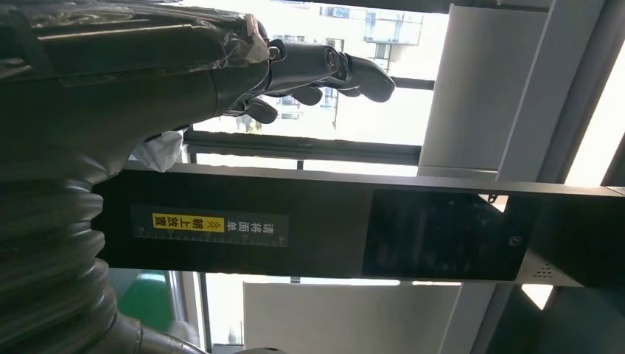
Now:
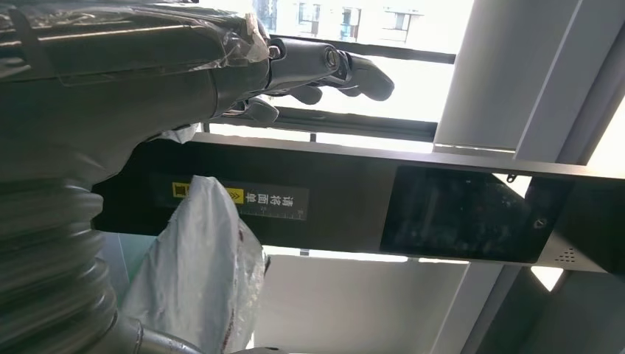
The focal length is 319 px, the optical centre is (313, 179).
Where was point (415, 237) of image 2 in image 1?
[396, 260]
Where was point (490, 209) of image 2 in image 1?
[467, 229]
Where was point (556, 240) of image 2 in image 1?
[531, 256]
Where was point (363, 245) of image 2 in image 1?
[345, 269]
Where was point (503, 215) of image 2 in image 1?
[480, 234]
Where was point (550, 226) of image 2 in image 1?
[525, 243]
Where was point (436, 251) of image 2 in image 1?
[418, 273]
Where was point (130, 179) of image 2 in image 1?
[111, 211]
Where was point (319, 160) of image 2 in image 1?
[298, 187]
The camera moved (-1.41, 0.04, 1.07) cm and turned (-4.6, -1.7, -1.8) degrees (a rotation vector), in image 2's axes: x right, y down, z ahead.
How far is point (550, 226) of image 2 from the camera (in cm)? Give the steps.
In image 1: (525, 243)
Lens distortion: small
Without the rotation = (525, 243) rotated by (4.6, 1.7, 1.8) degrees = (534, 225)
Disparity in x = 534 - 550 = -16 px
Pixels from centre = 534 - 313 = 221 px
Depth = (focal length * move right - pixels from centre * move ahead) / disparity = (319 * (-1.41) - 221 * 1.07) / (-16) = (-449.79 - 236.47) / (-16) = -686.26 / (-16) = 42.9 cm
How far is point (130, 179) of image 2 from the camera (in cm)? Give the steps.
In image 1: (111, 211)
Lens distortion: small
Without the rotation = (111, 211) rotated by (4.6, 1.7, 1.8) degrees = (124, 179)
Disparity in x = 124 - 130 = -6 px, too small to triangulate
Depth by eye: about 41.0 cm
